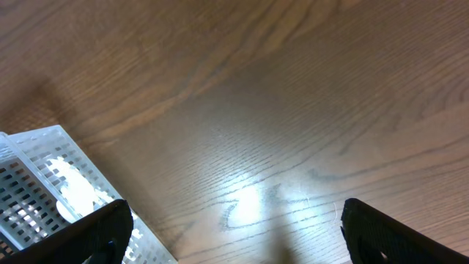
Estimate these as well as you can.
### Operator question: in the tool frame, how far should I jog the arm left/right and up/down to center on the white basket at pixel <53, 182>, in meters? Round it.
left by 0.24, down by 0.12

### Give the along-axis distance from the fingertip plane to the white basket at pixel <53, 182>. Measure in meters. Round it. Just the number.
0.18

